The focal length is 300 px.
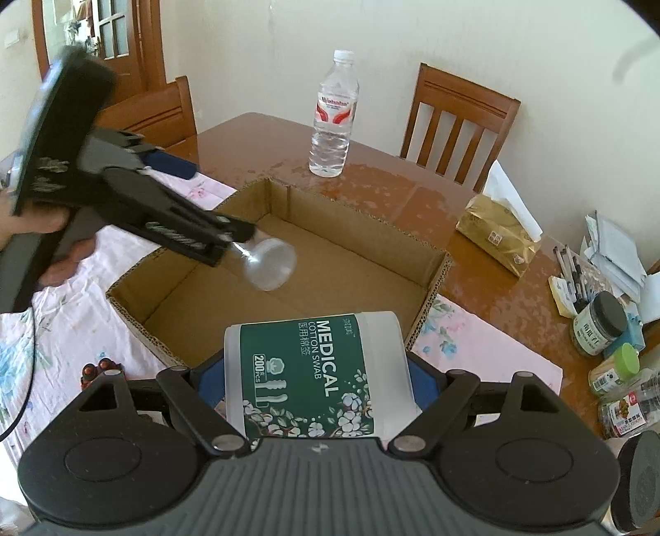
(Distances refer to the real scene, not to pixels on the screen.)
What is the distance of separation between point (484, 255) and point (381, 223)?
20.8 centimetres

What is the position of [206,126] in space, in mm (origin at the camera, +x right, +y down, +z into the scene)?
(-717, -998, 1685)

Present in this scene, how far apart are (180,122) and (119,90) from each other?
6.265 feet

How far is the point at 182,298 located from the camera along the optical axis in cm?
31.6

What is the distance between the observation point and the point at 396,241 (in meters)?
0.335

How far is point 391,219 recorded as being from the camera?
0.452 metres

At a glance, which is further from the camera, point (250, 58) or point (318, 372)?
point (250, 58)

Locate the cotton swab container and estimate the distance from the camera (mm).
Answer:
[314,371], 117 mm

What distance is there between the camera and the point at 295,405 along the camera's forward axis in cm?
10.9

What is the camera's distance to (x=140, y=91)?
5.018ft

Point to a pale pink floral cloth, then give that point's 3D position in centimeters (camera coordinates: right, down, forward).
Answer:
[487,351], at (19.7, 8.0, 31.7)

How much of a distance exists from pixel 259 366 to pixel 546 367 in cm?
37.2

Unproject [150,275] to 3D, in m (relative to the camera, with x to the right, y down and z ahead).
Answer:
(-0.170, -0.008, 0.277)

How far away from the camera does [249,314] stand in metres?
0.313

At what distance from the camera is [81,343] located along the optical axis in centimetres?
27.6

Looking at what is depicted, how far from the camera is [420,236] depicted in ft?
1.426

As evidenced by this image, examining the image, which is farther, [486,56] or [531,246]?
[486,56]

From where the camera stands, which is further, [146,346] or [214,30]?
[214,30]

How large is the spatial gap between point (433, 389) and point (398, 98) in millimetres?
1235
